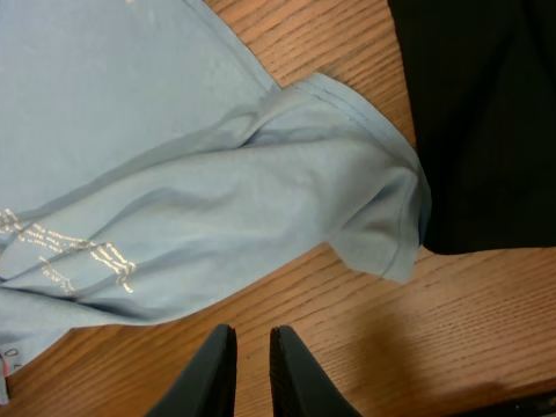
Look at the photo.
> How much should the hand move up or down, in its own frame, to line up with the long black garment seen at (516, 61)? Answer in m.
up by 0.058 meters
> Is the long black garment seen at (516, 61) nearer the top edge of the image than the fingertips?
yes
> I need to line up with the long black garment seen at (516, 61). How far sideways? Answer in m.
right by 0.154 meters
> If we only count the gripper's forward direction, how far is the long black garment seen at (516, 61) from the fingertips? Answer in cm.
approximately 16.4 centimeters
